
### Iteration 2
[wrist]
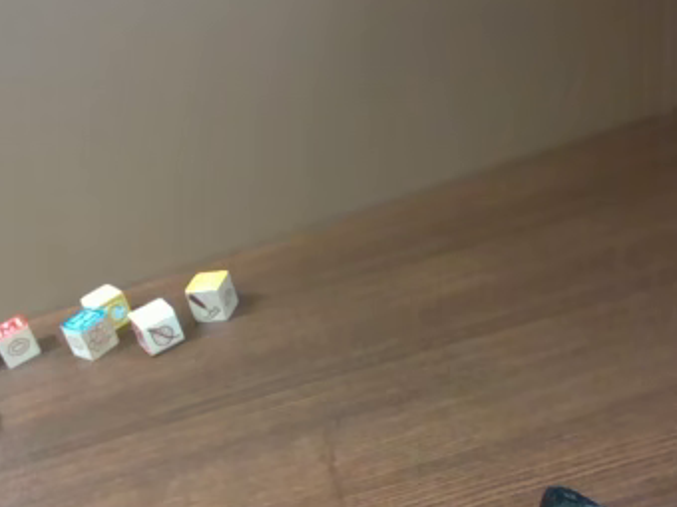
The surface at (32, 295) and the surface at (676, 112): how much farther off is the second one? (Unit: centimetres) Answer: 10.0
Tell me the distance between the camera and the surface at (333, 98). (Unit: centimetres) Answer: 60.1
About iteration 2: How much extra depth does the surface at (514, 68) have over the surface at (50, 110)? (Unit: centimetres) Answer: 10.4
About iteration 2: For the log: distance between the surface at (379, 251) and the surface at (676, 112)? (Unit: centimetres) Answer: 34.1

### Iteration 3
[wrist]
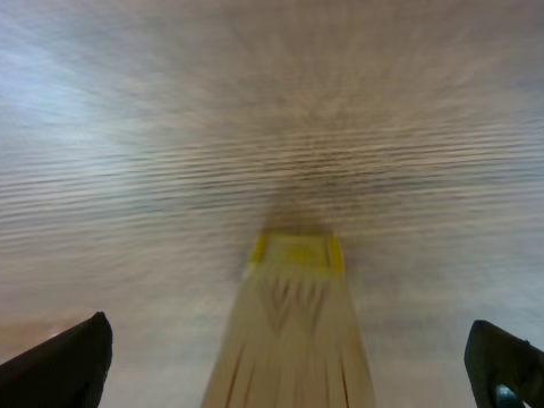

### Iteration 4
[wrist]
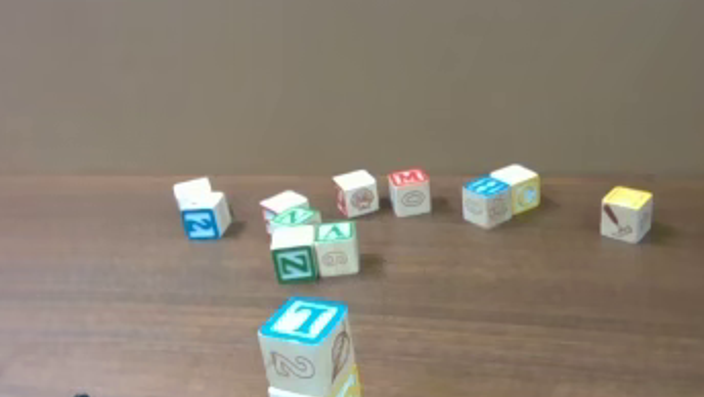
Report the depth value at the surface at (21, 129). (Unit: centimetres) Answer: 77.2
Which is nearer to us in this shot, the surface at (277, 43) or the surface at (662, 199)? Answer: surface at (662, 199)
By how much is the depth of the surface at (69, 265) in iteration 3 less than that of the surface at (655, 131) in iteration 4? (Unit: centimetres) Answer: 42.2
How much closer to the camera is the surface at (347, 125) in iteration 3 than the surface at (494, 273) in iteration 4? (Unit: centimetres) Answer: 34.9
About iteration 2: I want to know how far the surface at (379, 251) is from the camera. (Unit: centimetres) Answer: 56.5
